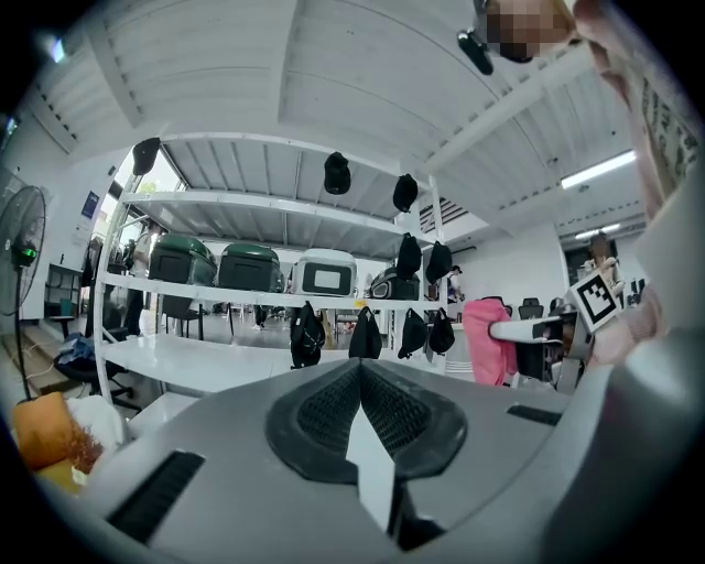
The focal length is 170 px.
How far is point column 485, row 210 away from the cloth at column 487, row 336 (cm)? My estimate is 346.9 cm.
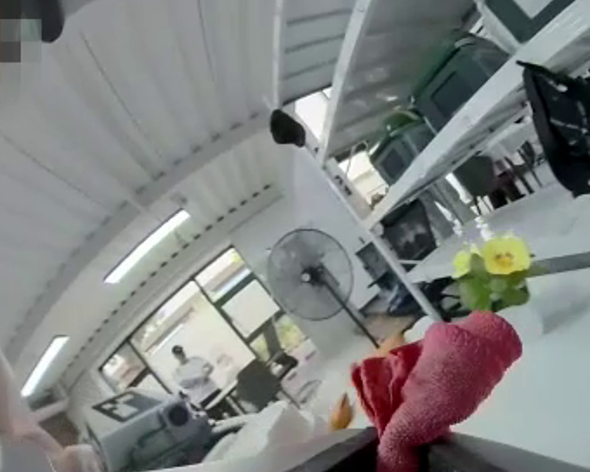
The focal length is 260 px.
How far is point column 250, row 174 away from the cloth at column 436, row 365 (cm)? My estimate is 436.6 cm.
